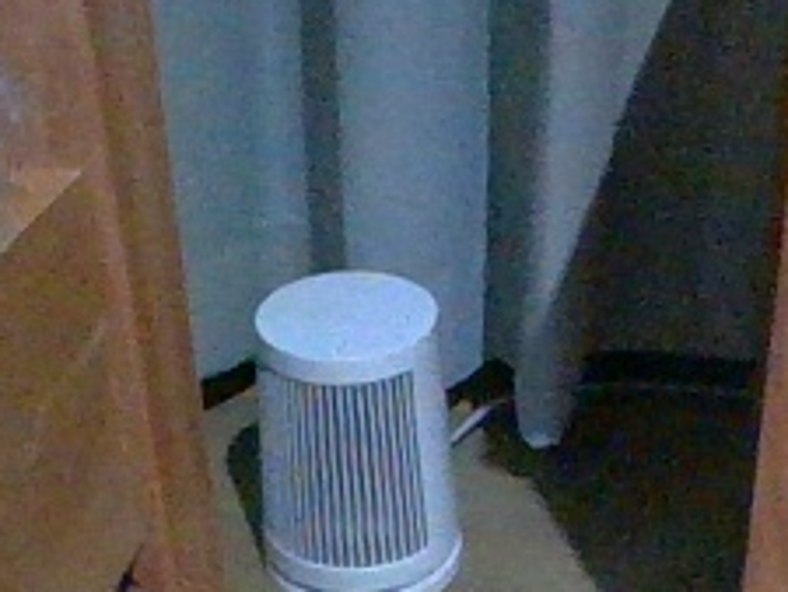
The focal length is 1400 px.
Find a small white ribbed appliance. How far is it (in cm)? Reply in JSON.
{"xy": [358, 495], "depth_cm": 83.9}
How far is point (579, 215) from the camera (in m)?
0.862
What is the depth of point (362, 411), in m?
0.815
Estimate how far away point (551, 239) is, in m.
0.867
